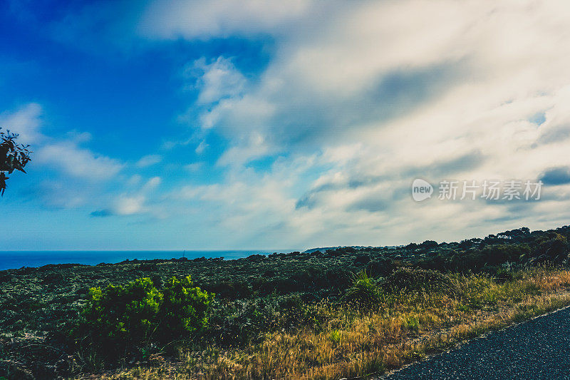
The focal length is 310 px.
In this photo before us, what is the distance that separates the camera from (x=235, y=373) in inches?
231

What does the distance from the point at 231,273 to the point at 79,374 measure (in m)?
21.8

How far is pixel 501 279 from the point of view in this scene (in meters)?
15.0

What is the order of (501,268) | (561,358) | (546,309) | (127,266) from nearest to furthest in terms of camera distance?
(561,358) < (546,309) < (501,268) < (127,266)

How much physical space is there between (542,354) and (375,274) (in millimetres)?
15424

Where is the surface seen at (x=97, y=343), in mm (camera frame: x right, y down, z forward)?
(-4262, 3507, 7090)

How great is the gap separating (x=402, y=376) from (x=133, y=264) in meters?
37.1

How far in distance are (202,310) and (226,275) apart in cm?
1832

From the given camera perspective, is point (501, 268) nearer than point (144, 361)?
No

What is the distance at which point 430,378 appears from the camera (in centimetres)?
530

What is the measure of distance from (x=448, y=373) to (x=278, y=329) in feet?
16.1

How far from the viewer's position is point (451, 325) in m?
8.56

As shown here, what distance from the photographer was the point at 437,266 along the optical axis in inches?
906

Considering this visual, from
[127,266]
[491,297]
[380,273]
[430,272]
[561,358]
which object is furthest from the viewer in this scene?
[127,266]

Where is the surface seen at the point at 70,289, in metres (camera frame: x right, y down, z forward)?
(-13.39, 6.17, 19.39)

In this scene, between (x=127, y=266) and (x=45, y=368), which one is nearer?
(x=45, y=368)

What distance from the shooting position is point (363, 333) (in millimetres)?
8008

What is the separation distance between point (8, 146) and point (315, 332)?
26.2ft

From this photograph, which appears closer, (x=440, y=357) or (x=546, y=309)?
(x=440, y=357)

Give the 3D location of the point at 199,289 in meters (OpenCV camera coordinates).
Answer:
(-2.36, 2.75, 8.57)

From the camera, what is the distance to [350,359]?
6.10 metres

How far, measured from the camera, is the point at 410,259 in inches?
1257

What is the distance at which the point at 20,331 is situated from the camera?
8883 mm
